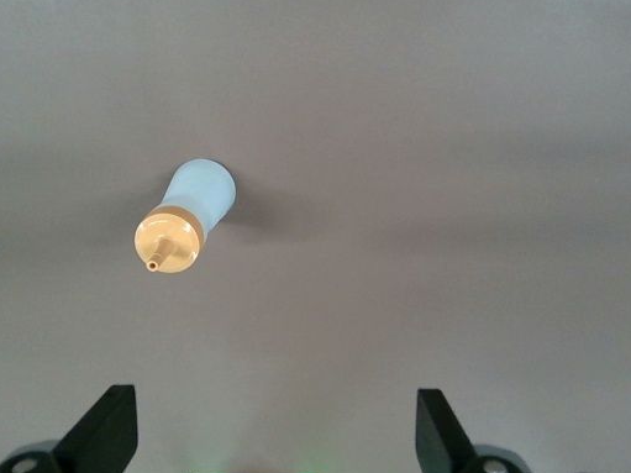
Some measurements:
What's the range from the camera to the spot at pixel (498, 132) in mm? No need to be exact.
=> about 515 mm
Could you tell me how far apart the spot at pixel (518, 21) and the spot at pixel (25, 461) really are in mm? No need to be exact.
=> about 527 mm
How far is the spot at pixel (518, 21) from me, looking through this camera in mm? No need to be exact.
=> about 473 mm
What depth would a depth sensor at the camera report for the spot at pixel (25, 461) in mm? No need to be exact.
=> about 109 mm
how far is it the spot at pixel (84, 331) to the spot at pixel (124, 37)
I need it in mm. No need to be exact.
=> about 359 mm
